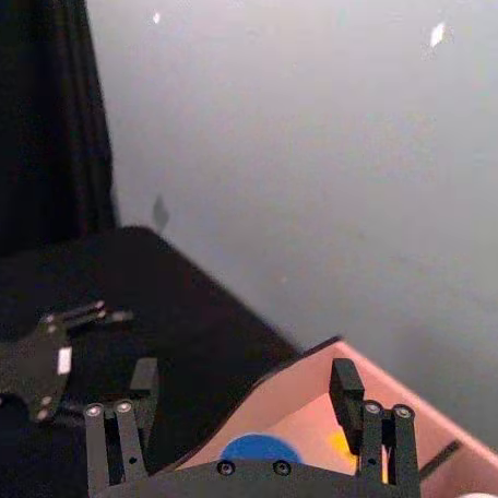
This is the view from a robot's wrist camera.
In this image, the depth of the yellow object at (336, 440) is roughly 328 millimeters.
